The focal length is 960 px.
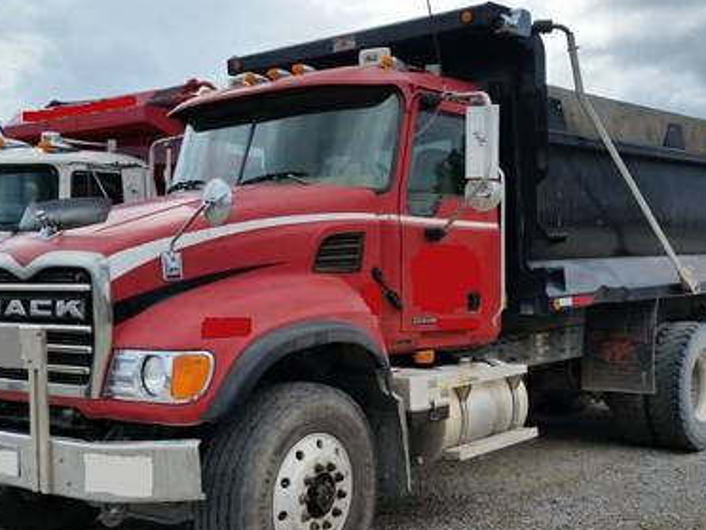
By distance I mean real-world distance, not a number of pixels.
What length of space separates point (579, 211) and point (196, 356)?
3.64 m

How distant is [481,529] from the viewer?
5.56 meters

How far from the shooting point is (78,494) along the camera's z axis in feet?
13.3

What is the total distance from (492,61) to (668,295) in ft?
8.75

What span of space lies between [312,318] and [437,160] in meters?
1.51

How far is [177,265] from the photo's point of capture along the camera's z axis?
4.35 meters

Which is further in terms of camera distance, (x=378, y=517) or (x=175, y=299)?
(x=378, y=517)

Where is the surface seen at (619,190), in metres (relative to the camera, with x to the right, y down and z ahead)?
(2.01, -0.56, 7.26)

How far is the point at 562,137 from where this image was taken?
6.52m

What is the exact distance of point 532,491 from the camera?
646 cm

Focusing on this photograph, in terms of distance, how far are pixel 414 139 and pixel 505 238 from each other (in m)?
1.31

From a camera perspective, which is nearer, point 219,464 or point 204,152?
point 219,464

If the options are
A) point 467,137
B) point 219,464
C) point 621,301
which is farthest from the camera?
point 621,301

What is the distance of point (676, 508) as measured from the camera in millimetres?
6004

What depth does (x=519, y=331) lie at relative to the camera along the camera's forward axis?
266 inches

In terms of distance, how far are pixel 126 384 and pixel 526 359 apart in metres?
3.47

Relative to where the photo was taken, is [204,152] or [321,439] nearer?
[321,439]

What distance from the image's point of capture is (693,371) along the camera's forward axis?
7970 millimetres

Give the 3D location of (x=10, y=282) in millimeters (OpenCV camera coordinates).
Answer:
(-1606, 80, 4521)

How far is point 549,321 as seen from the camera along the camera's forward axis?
698cm

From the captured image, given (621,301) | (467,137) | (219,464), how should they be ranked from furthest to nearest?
(621,301) > (467,137) > (219,464)

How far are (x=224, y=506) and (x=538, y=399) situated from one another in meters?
5.61

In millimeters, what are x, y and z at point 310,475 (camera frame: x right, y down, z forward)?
(-195, 965, 4393)
